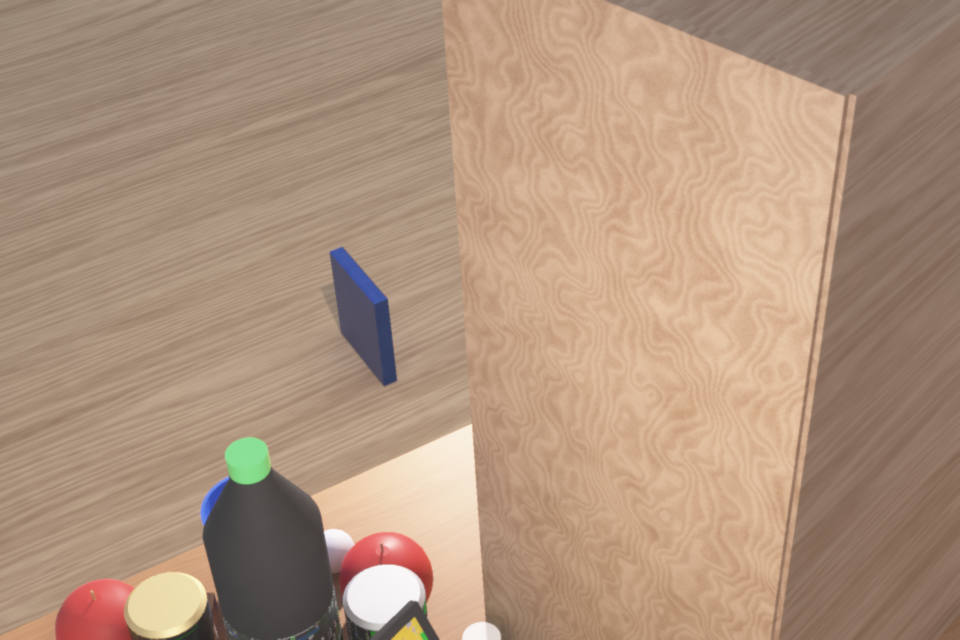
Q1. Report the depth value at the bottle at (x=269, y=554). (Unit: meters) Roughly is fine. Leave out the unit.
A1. 1.0

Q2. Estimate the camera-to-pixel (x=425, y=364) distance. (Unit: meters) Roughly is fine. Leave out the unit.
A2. 2.9

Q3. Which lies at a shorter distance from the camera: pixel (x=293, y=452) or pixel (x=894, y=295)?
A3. pixel (x=894, y=295)

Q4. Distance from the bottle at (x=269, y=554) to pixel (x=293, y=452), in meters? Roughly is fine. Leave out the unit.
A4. 1.8

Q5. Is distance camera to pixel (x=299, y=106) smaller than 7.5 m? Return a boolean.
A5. true

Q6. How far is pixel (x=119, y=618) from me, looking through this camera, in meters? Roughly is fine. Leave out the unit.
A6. 1.2

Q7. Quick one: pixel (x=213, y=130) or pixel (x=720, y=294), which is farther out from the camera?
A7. pixel (x=213, y=130)

